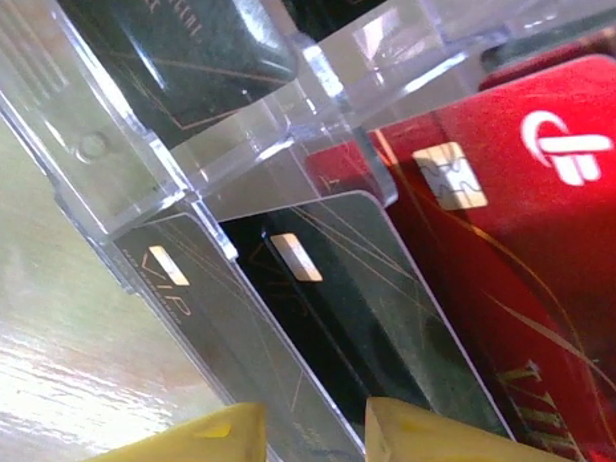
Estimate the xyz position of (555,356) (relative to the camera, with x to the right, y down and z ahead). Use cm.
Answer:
(4.0, 2.0, 8.2)

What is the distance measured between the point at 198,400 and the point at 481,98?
0.123m

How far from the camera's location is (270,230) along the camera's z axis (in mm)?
98

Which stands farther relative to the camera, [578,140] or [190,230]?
[190,230]

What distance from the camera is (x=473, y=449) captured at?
72 millimetres

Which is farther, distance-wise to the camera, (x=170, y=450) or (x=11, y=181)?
(x=11, y=181)

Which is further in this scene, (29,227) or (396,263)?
(29,227)

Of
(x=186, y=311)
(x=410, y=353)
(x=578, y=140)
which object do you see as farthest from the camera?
(x=186, y=311)

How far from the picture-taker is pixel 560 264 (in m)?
0.072

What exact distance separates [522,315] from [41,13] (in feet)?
0.410

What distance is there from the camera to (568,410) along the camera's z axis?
0.087 metres

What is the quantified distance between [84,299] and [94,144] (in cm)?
4.2

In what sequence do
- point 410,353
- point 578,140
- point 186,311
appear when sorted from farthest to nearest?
1. point 186,311
2. point 410,353
3. point 578,140

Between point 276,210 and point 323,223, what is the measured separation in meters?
0.011

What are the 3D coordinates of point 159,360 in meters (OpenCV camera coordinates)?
(-0.042, 0.037, 0.148)

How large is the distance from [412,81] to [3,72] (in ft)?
0.342

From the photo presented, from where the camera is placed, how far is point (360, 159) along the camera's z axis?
7.6cm

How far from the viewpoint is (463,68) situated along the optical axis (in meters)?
0.068

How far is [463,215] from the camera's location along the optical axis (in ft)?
0.256

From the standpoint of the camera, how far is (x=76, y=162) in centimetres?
13.1

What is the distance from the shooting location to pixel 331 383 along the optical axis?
11.0cm

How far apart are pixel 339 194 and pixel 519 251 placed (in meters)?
0.028

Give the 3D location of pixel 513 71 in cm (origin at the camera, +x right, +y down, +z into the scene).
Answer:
(2.5, -2.0, 6.2)
